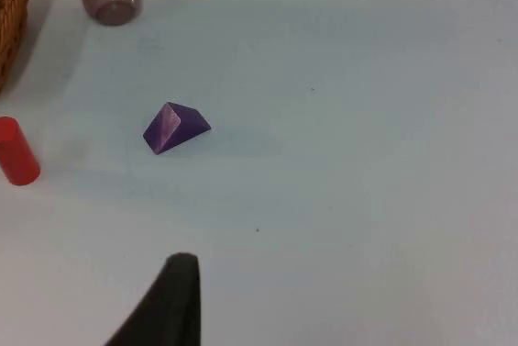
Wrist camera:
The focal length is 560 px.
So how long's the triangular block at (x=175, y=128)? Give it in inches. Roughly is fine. 2
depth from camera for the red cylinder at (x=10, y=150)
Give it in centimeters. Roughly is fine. 44
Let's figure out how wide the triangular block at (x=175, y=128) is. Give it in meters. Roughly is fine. 0.04
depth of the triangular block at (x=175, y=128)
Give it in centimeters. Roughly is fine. 48
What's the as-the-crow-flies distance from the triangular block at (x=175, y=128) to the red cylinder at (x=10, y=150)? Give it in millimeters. 133
